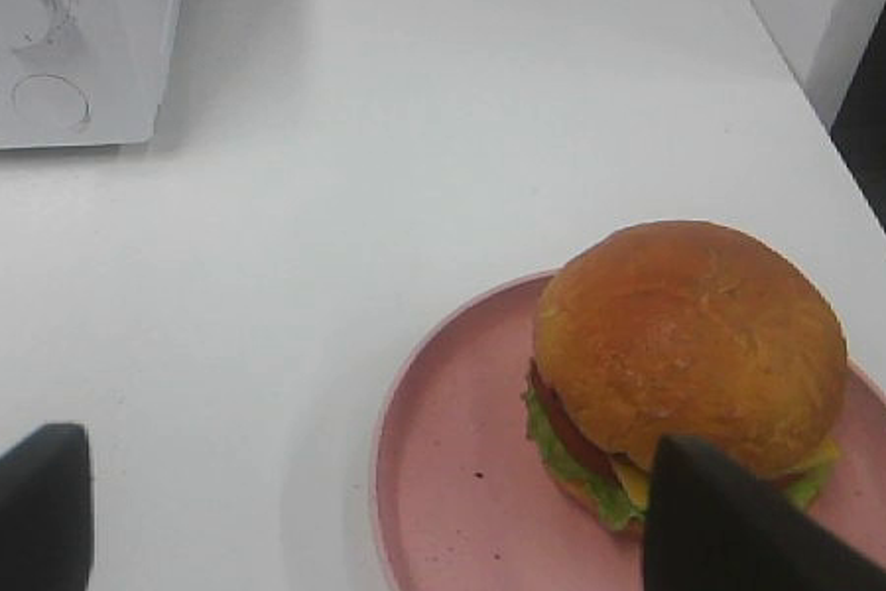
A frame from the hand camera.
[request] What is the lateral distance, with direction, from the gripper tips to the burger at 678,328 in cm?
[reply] 9.5 centimeters to the right
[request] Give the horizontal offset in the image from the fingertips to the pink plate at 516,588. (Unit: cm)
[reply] 5.2 centimeters to the right
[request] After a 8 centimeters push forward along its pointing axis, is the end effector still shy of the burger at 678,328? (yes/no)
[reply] Yes
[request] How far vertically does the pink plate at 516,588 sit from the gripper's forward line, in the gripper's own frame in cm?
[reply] 16.3 centimeters down
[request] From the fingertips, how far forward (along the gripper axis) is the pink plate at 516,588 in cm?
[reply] Approx. 17.6 centimeters
